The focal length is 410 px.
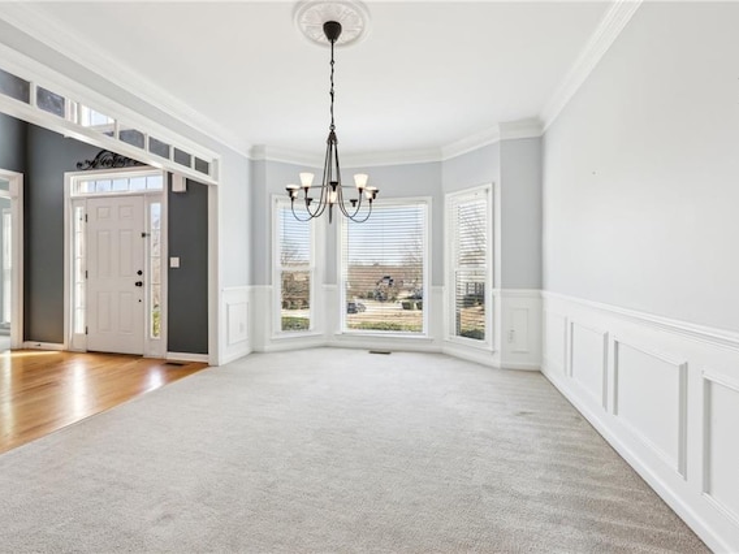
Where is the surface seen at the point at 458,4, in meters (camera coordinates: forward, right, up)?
(2.56, 0.55, 1.68)

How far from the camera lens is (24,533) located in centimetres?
172

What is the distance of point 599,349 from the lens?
304 cm

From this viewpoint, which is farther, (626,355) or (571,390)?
(571,390)

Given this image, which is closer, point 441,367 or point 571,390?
point 571,390

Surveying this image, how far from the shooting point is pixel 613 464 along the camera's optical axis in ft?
8.22

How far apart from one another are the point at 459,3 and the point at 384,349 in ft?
14.0

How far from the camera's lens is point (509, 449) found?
2.67 metres

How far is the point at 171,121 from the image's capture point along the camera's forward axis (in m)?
3.96

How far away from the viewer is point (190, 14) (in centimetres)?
260

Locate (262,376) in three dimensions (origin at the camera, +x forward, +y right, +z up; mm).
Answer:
(4338, -1147, -1062)

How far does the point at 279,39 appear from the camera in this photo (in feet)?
9.50

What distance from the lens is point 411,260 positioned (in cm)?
580

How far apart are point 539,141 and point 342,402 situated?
353cm

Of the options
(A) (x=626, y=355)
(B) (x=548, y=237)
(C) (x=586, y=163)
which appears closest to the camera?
(A) (x=626, y=355)

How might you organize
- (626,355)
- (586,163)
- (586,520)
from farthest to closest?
(586,163) → (626,355) → (586,520)

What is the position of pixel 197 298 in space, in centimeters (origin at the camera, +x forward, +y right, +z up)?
(510, -218, -27)

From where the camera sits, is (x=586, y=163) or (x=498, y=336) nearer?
(x=586, y=163)

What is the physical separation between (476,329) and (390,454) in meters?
2.97

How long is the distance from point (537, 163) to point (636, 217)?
243 cm

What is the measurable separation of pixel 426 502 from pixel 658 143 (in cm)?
219

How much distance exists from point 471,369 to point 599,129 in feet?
9.06

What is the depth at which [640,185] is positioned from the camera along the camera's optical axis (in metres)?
2.41
